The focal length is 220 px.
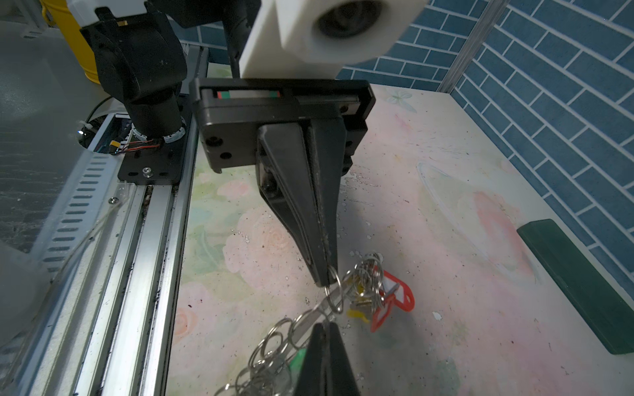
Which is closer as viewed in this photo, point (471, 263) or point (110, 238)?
point (110, 238)

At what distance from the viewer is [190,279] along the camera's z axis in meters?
0.250

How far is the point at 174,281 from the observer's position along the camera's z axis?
9.93 inches

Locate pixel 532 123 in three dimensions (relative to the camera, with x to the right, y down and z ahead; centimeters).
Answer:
(51.3, -19.2, 54.7)

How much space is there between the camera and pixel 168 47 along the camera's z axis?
25.5 centimetres

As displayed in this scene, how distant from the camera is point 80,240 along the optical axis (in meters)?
0.246

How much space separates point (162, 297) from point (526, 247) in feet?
1.844

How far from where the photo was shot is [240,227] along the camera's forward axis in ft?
0.978

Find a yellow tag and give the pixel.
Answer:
(357,313)

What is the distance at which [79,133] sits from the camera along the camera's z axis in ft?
1.059

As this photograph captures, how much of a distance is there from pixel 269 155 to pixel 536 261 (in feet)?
1.655

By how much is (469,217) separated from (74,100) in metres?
0.688

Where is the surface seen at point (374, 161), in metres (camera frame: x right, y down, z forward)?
(0.103, -0.083, 0.441)

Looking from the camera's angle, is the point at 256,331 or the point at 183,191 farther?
the point at 183,191

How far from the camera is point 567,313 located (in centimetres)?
34.2

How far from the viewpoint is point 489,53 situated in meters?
0.635

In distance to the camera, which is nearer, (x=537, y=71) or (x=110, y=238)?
(x=110, y=238)

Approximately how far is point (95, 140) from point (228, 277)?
28.2cm

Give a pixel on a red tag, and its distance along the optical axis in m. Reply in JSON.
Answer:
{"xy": [394, 298], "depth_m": 0.287}
